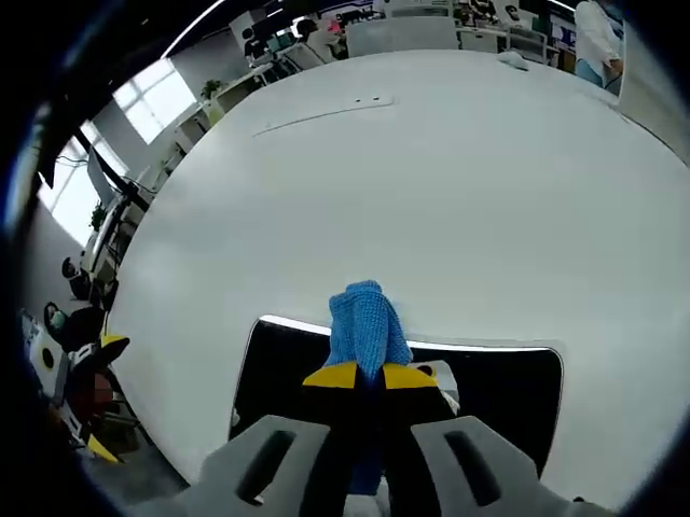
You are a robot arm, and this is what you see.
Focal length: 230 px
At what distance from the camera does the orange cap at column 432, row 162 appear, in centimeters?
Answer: Not found.
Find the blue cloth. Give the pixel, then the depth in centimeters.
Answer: column 367, row 324, 10.8 centimetres
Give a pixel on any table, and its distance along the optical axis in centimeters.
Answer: column 432, row 194, 19.1 centimetres
